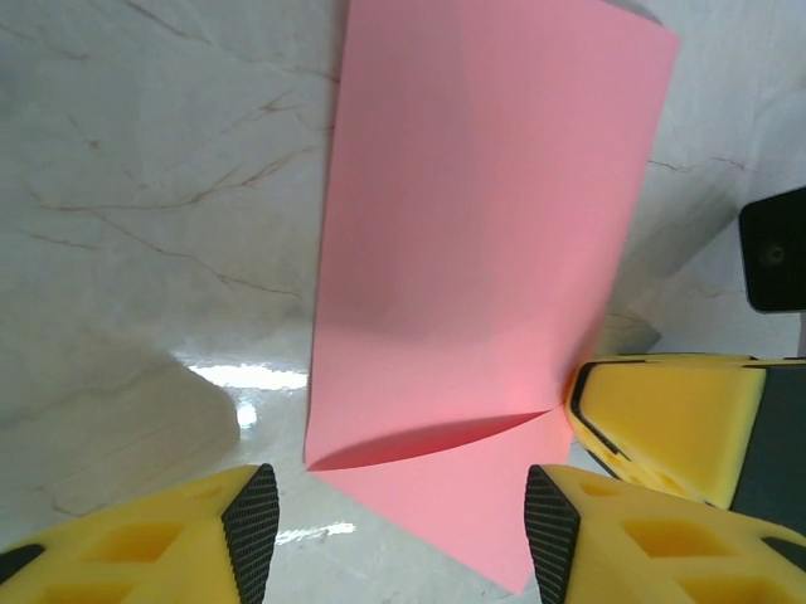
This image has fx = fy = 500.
**Question:** In the image from the wrist camera, what shift lines the gripper up on the folded sheet at (479,251)?
A. 0.019 m right; 0.032 m up
B. 0.019 m right; 0.032 m down
**Answer:** A

**Question:** How far away from the viewer does the folded sheet at (479,251) sit?
A. 0.058 m
B. 0.469 m
C. 0.116 m
D. 0.233 m
**Answer:** C

